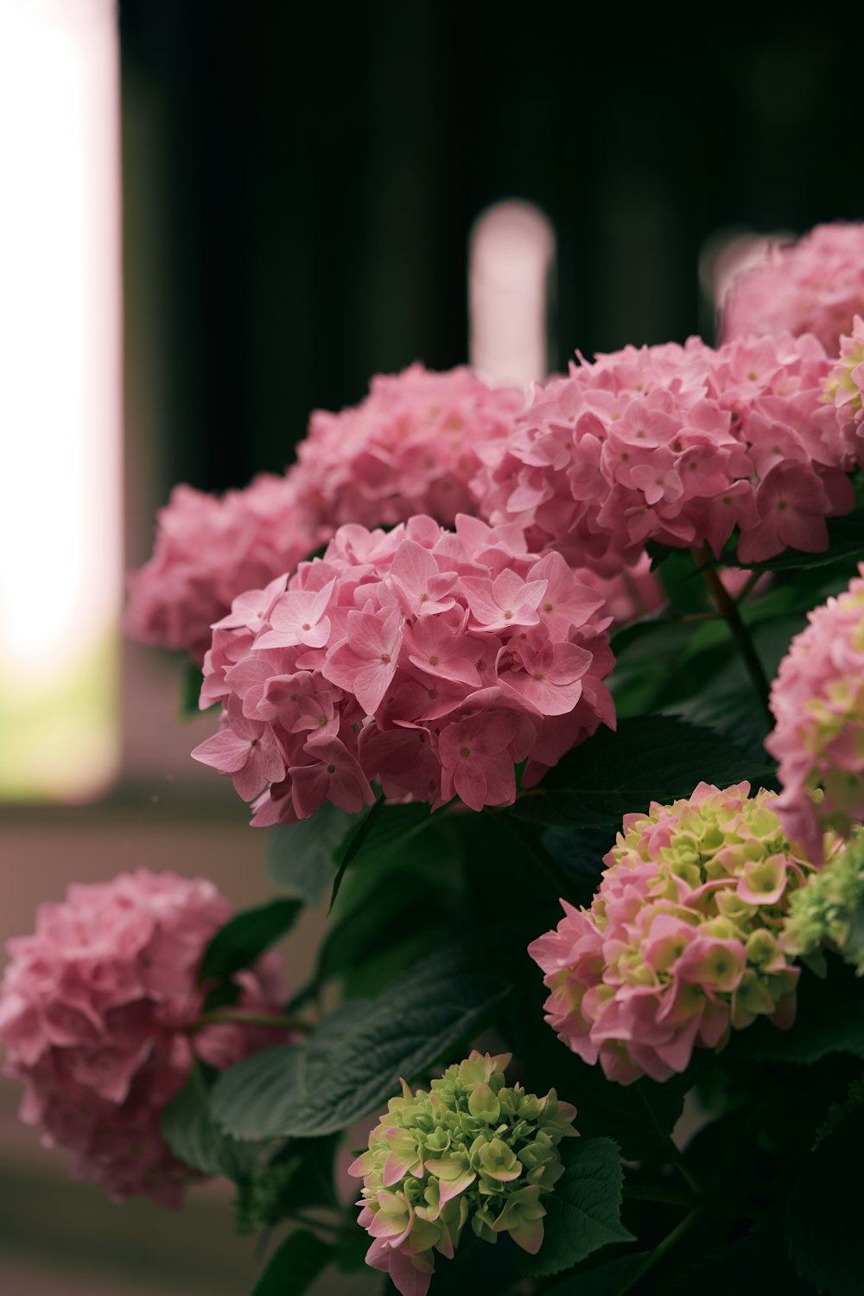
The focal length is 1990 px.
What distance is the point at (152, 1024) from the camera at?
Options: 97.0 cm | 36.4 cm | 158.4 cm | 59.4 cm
97.0 cm
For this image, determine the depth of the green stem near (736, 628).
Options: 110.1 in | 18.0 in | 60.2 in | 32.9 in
32.9 in
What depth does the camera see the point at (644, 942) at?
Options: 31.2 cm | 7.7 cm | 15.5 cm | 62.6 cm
62.6 cm
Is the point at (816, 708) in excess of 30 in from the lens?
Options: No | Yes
No
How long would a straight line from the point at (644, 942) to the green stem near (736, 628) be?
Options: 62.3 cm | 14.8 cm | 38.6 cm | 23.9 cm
23.9 cm
